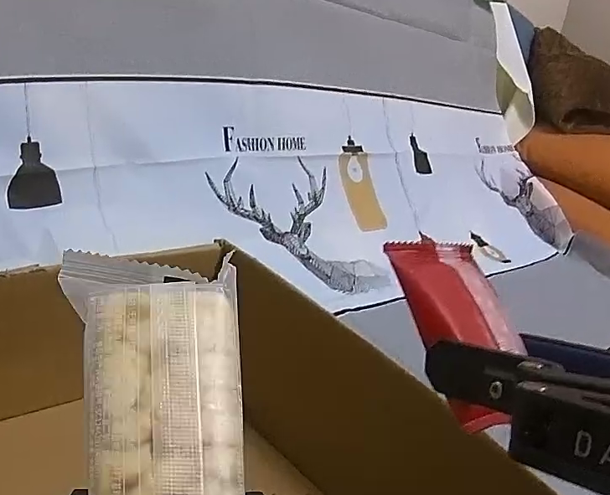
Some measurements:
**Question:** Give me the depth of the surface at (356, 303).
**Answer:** Roughly 26.5 inches from the viewpoint.

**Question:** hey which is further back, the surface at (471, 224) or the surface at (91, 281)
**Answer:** I'd go with the surface at (471, 224).

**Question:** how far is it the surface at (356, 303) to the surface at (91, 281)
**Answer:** Straight line: 20.5 inches.

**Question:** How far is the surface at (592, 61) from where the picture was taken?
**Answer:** Its depth is about 51.1 inches.

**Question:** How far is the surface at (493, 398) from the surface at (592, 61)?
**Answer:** Around 53.9 inches.

